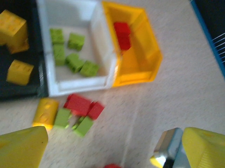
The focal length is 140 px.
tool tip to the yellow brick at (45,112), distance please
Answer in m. 0.172 m
